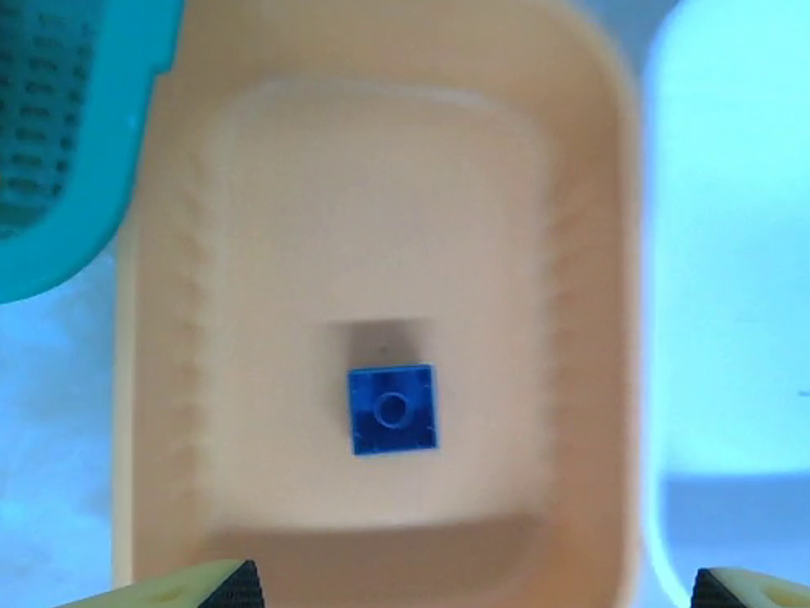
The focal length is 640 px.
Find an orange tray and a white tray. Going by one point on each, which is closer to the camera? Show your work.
Orange tray: at (581, 293), depth: about 24.7 cm
White tray: at (809, 212), depth: about 30.7 cm
Compare the depths: 24.7 < 30.7
Answer: orange tray
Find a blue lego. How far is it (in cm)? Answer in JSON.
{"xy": [392, 408], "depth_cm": 24.1}
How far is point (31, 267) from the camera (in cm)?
14.4
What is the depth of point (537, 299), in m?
0.272
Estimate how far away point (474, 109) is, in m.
0.266
